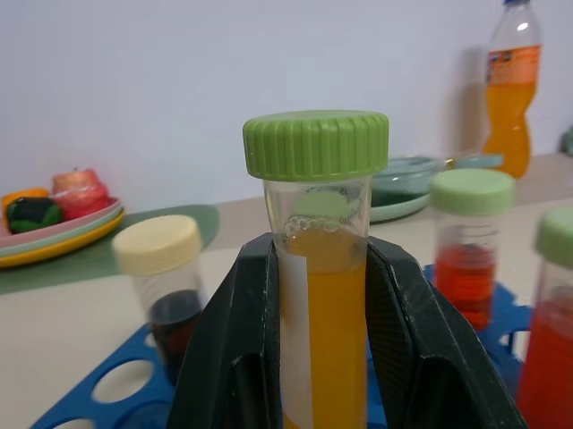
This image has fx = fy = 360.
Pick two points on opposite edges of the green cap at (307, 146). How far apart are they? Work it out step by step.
Real size ≈ 3.1 cm
Edges: (244, 146), (387, 146)
Size in pixels = 387 − 244 = 143 px
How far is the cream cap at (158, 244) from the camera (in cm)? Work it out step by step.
Real size ≈ 3.6 cm
Edges: (116, 257), (200, 232)
Size in pixels = √((200 − 116)² + (257 − 232)²) = 88 px
Distance = focal length × real size ÷ size in pixels = 360 × 3.6 ÷ 88 = 14.7 cm
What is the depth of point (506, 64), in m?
0.477
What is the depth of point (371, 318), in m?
0.084
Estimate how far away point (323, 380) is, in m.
0.090
